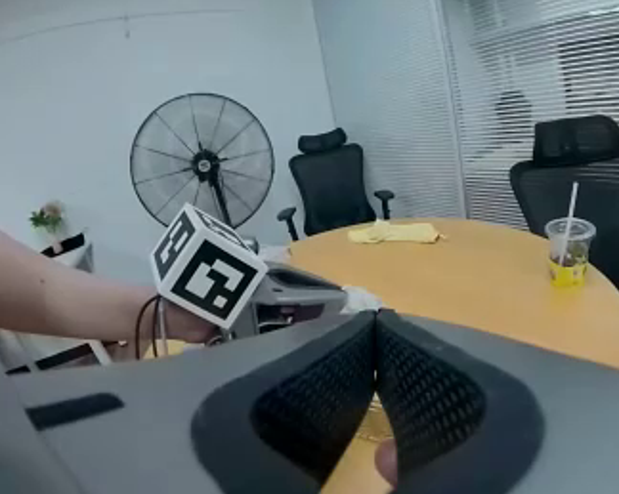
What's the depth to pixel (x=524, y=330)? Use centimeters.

41.0

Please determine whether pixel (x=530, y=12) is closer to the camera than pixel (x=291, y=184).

yes

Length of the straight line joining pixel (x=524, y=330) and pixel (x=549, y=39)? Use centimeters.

110.0

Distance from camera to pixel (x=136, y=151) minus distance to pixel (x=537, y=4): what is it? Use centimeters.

71.2

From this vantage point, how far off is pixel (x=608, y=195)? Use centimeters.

62.2

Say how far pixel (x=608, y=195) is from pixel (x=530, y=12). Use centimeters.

79.5

